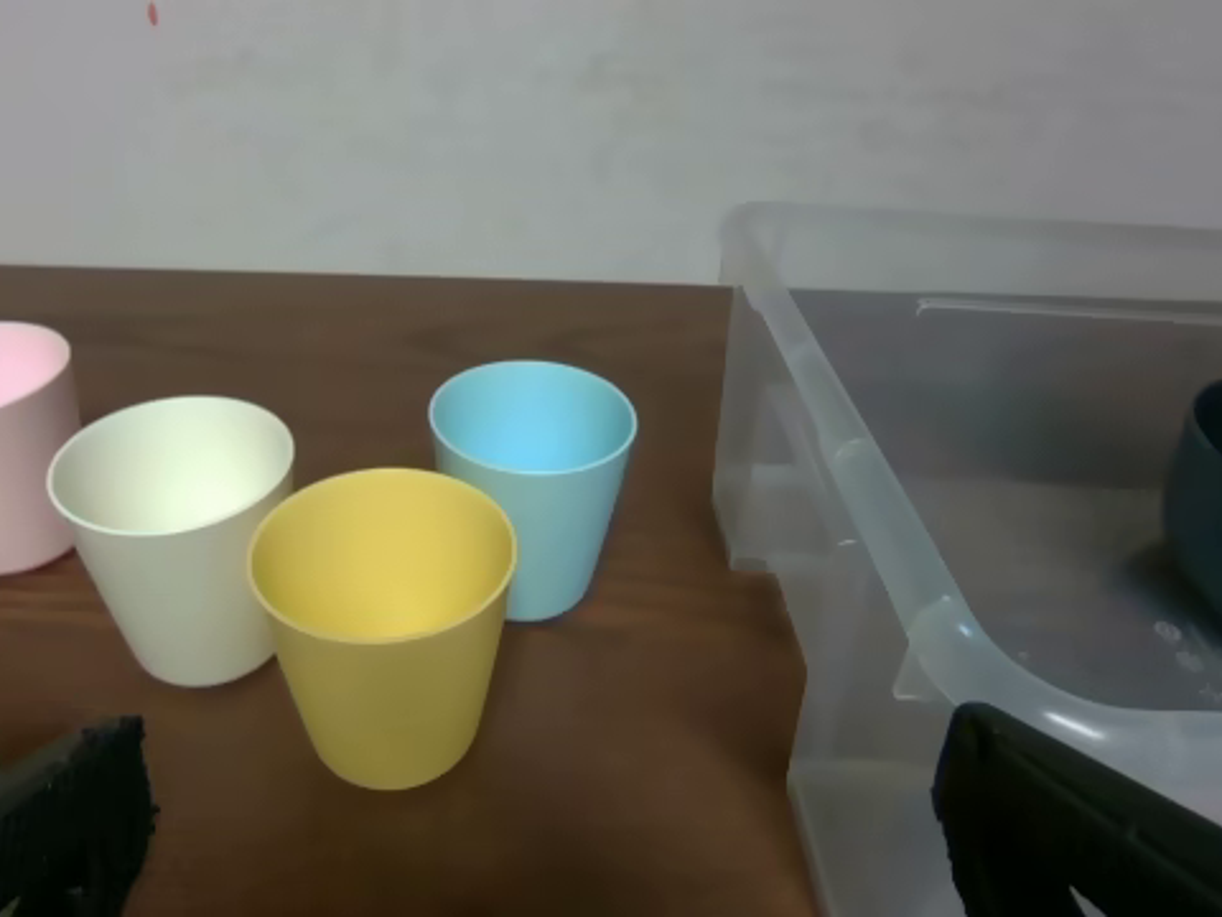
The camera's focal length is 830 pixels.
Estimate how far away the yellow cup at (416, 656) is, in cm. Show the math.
Actual size ≈ 10.0 cm
Edges: (353, 475), (454, 763)
Apparent size = √((454 − 353)² + (763 − 475)²) = 305 px
Depth = focal length × actual size / apparent size = 830 × 10.0 / 305 = 27.2 cm
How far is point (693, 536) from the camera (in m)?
0.383
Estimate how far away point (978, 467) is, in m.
0.412
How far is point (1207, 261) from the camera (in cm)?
35.3
